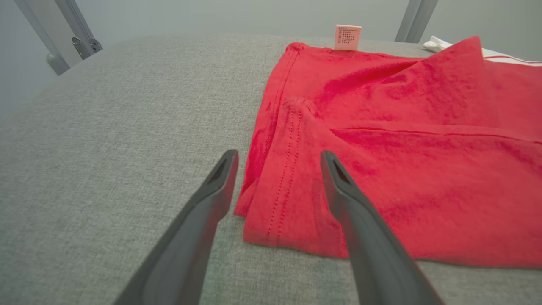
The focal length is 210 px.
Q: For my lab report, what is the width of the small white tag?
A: 1 in
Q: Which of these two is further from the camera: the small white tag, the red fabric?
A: The small white tag
